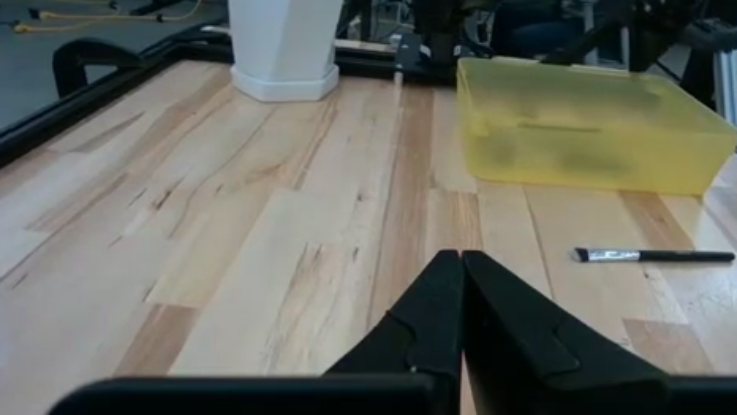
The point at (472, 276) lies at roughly 8.9 cm from the camera.
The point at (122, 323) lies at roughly 31.4 cm from the camera.
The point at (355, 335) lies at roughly 31.0 cm from the camera.
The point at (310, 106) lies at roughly 61.1 cm from the camera.
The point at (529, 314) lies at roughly 7.3 cm from the camera.
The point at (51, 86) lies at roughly 295.2 cm from the camera.
